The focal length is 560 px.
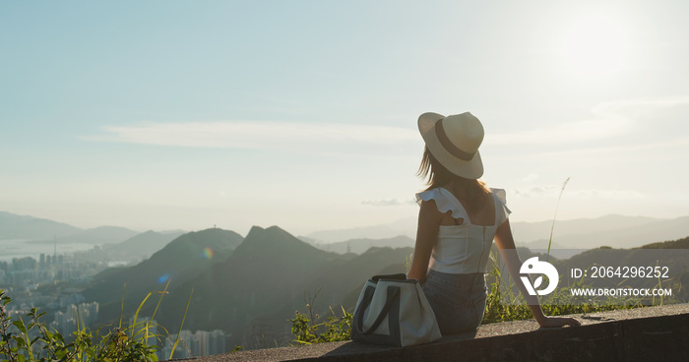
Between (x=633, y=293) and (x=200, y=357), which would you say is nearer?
(x=200, y=357)

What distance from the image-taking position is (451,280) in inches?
129

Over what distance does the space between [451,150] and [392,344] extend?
1.21 metres

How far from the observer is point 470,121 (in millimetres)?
3439

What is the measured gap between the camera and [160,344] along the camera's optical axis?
359 cm

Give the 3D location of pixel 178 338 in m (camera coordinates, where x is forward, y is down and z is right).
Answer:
(3.72, 1.06, -1.11)

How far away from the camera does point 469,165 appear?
3420mm

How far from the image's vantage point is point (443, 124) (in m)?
3.50

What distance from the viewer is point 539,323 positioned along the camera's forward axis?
339cm

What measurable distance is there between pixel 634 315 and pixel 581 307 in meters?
1.58

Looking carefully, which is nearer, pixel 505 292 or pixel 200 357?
pixel 200 357

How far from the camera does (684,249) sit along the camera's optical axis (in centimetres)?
2123

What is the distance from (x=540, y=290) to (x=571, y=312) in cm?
43

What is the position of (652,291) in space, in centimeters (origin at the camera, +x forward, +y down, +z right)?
(636, 126, 351)

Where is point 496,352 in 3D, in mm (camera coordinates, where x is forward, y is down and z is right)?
(3170, 976, 864)

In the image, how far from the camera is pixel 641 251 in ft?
72.2

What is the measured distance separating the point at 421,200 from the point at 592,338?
1.41 m

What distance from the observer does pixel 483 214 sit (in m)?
3.36

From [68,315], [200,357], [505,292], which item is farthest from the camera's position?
[68,315]

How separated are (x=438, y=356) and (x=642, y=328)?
162cm

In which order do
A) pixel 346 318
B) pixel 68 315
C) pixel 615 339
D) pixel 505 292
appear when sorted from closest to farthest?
pixel 615 339
pixel 346 318
pixel 505 292
pixel 68 315

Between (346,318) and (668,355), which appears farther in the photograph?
(346,318)

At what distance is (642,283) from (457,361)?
18.1 feet
